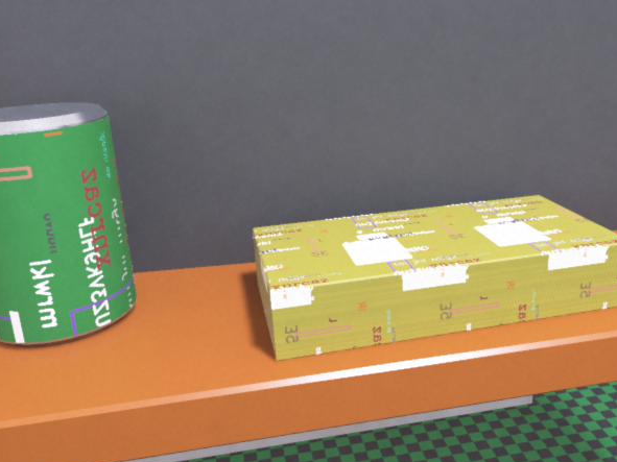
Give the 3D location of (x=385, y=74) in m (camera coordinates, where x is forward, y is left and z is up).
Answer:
(0.371, -0.046, 0.094)

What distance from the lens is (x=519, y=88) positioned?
379 mm

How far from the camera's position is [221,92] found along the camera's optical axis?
368 mm

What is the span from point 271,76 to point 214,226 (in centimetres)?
9.9

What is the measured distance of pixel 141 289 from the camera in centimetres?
37.5

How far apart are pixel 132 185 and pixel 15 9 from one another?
0.372ft

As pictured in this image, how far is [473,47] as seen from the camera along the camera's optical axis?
36.9 cm

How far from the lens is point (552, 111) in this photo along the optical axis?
385 mm

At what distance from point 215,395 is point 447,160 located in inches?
8.24

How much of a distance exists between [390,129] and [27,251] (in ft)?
0.692

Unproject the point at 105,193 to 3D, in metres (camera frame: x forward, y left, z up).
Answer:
(0.314, 0.099, 0.019)

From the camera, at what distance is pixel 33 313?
0.306 meters

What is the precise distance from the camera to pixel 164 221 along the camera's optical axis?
0.391 meters

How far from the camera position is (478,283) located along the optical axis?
29.1 cm

